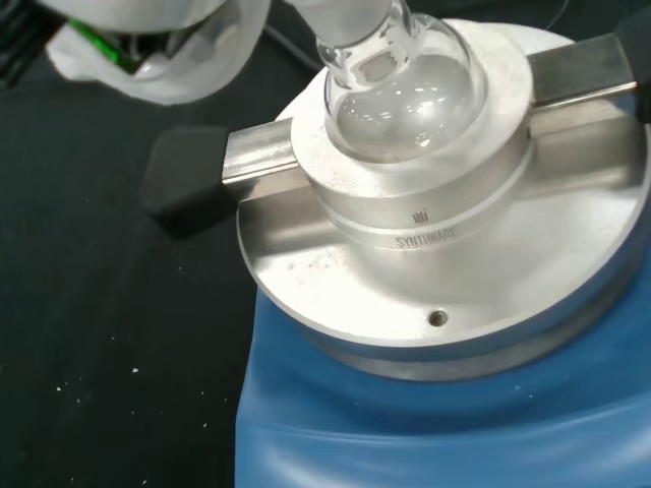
Question: Relative to the camera, is the spot at 470,94 nearer than the spot at 100,338?
Answer: yes

Question: Depth comparison between the spot at 260,148 and the spot at 339,42: which is farther? Tell me briefly.
Answer: That would be the spot at 260,148.

Question: Give me the depth of the spot at 265,66. Use inches. A rough figure will do. Tell me briefly.
Answer: I'd say 18 inches.

Question: What's the distance to the spot at 275,270 from the camera position, in inches? A rough figure will do. Tell me briefly.
Answer: Approximately 9 inches.

Question: Work out how far the spot at 618,427 is from the camera's viewpoint. Use inches. A rough figure will do. Tell me briefly.
Answer: Its depth is about 7 inches.

Question: What's the length of the vector from the spot at 100,338 to the spot at 618,427, in inches? A rough figure will do. Tell me briefly.
Answer: It comes to 11 inches.

Question: How distant is the spot at 265,66 from the spot at 470,94, in inches? A rough figure will do. Tell me briefly.
Answer: approx 11 inches

